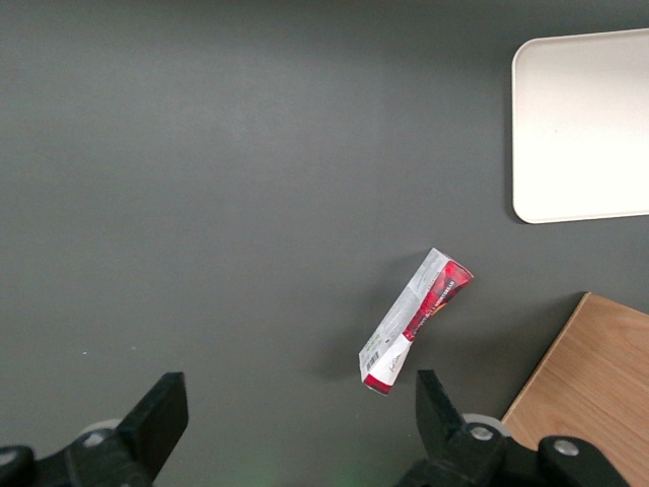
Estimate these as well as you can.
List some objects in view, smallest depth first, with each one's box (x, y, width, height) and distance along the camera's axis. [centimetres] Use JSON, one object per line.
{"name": "red and white box", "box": [359, 249, 114, 146], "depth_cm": 52.2}
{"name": "brown wooden board", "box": [503, 293, 146, 194], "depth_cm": 53.2}
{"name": "white tray", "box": [512, 28, 137, 195], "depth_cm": 57.9}

